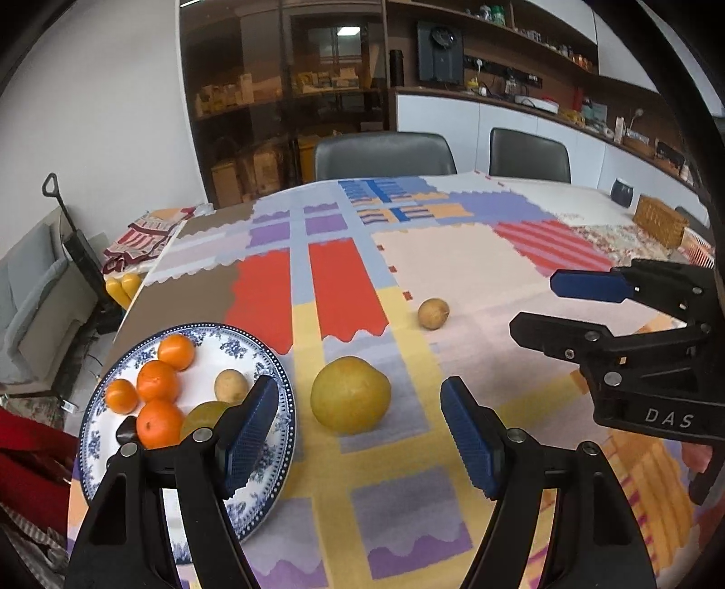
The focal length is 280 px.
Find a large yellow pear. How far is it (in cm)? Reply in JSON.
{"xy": [350, 393], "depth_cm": 15.0}
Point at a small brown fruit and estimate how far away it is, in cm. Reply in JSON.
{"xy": [433, 314], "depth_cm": 22.5}
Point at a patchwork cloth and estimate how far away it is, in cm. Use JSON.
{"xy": [453, 254], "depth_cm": 32.7}
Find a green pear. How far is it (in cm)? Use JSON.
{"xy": [206, 415], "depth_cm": 13.2}
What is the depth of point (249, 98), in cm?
84.3
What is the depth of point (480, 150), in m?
1.02
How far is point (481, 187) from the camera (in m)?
0.54
